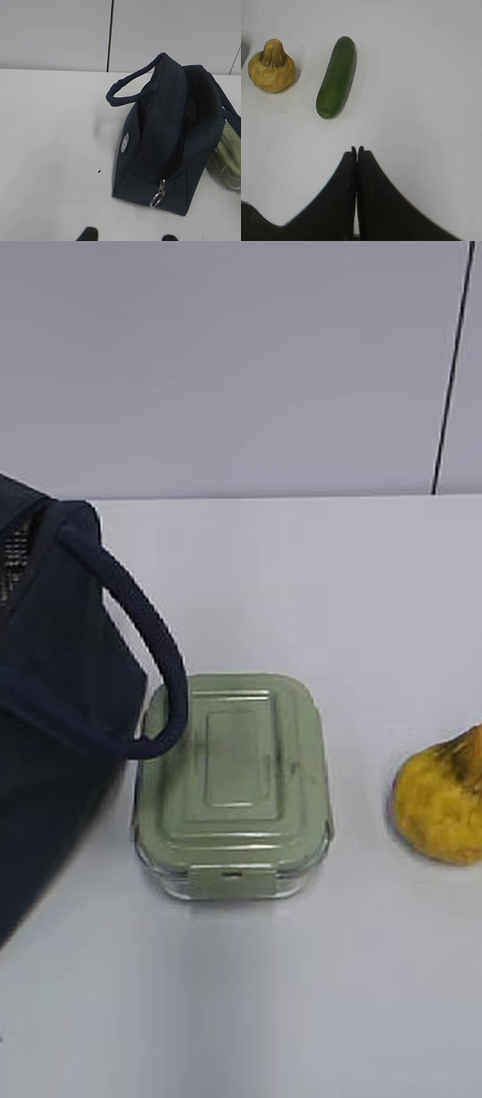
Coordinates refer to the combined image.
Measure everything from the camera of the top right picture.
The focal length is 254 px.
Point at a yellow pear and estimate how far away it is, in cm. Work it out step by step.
Position in the image: (271, 68)
Edges: (252, 81), (289, 56)
Apparent size = sqrt((289 - 252)**2 + (81 - 56)**2) = 45 px
Physical size ~ 6.8 cm
Distance = focal length * physical size / apparent size = 254 * 6.8 / 45 = 38.4 cm
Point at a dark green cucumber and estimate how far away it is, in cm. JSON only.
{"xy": [336, 76], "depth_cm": 39.8}
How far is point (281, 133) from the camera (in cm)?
38.4
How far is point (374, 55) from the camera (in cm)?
48.1
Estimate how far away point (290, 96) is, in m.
0.426
